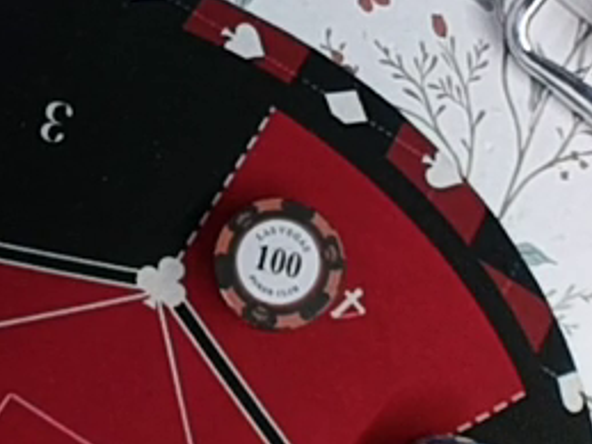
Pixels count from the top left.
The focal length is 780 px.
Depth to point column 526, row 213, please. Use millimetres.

282 mm.

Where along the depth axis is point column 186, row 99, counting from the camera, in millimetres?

257 mm.

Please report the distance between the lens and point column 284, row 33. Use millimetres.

269 mm.

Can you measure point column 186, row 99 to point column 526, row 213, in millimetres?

131 mm.

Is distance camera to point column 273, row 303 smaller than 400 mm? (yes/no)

Yes.

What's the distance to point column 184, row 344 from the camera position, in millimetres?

244 mm.

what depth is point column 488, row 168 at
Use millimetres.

282 mm.

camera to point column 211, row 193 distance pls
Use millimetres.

254 mm.

